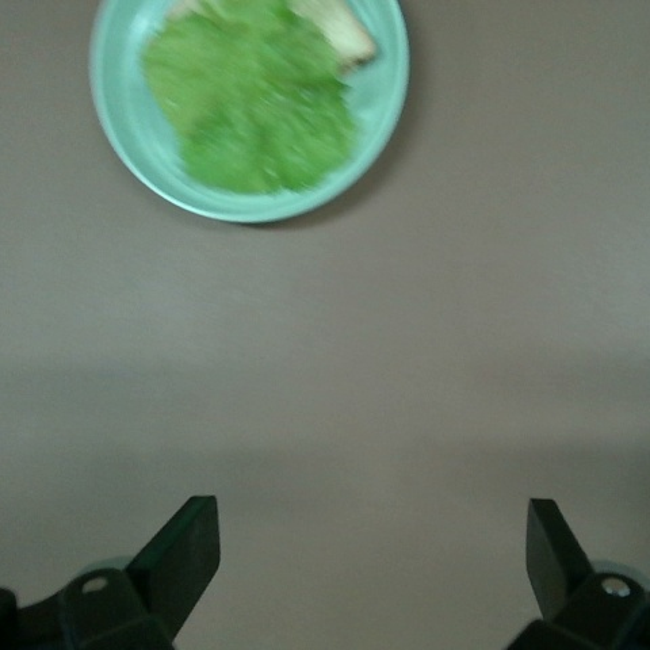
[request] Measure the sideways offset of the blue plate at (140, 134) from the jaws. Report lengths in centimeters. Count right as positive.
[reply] -16.1
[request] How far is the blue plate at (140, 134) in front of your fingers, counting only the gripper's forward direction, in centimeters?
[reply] 18.7
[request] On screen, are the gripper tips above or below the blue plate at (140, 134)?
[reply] below
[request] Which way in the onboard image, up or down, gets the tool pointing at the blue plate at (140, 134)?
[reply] up
